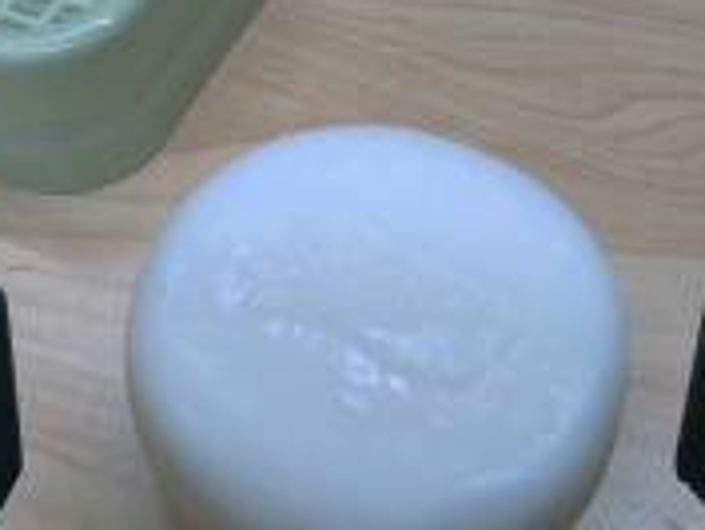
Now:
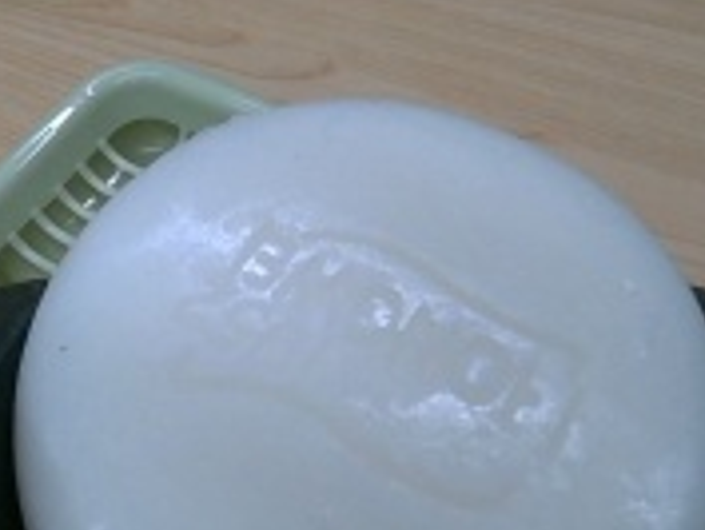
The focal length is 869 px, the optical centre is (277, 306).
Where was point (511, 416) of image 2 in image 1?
moved
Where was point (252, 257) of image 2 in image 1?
moved
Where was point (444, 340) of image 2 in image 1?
moved
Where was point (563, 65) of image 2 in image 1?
out of view
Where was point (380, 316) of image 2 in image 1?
moved
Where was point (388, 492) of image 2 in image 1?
moved
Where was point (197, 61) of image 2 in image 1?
out of view
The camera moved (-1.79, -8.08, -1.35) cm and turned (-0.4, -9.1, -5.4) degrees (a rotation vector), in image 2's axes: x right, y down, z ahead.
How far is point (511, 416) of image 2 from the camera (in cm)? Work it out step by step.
In image 1: it moved, so can't triangulate
Depth ≈ 7.2 cm
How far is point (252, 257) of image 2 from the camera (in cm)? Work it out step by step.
In image 1: it moved, so can't triangulate
Depth ≈ 7.9 cm
